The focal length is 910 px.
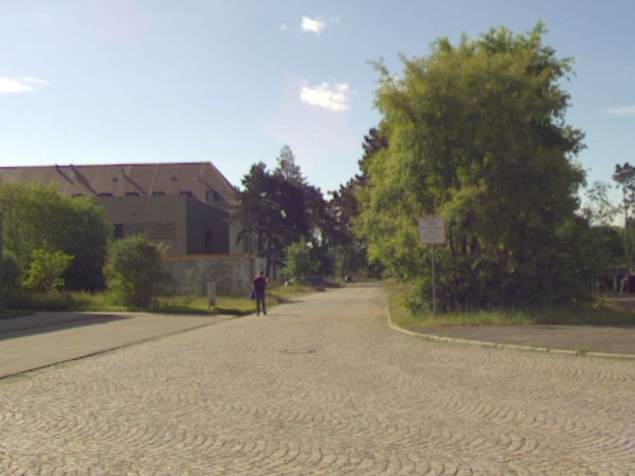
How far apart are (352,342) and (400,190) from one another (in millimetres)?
9386

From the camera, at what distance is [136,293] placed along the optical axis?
3898 centimetres

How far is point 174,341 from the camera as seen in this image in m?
22.5

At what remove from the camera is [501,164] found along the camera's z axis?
25759mm

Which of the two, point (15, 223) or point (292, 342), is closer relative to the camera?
point (292, 342)

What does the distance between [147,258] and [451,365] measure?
2550 centimetres

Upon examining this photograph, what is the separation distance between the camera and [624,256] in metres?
26.5

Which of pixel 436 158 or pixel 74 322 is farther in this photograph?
pixel 74 322

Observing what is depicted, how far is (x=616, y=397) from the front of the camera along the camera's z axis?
34.9 ft

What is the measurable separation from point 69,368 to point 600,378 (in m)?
8.60

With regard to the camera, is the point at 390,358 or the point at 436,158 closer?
the point at 390,358

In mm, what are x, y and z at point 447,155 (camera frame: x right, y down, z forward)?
(3989, -2438, 27321)

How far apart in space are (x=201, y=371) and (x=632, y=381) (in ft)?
21.8

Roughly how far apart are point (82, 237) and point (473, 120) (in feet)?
108

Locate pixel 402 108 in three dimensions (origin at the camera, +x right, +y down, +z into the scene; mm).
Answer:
(2640, -3835, 27464)

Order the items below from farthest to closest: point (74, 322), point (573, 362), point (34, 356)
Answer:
point (74, 322) > point (34, 356) > point (573, 362)

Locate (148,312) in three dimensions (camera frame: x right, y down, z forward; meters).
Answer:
(-6.84, 2.99, 37.60)

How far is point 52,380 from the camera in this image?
13612 mm

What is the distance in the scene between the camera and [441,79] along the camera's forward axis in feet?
87.8

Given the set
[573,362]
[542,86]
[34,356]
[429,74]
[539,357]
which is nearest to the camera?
[573,362]

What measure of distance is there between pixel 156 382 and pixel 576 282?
15858mm

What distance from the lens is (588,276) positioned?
26.5 meters

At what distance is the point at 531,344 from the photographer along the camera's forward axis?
17559 millimetres
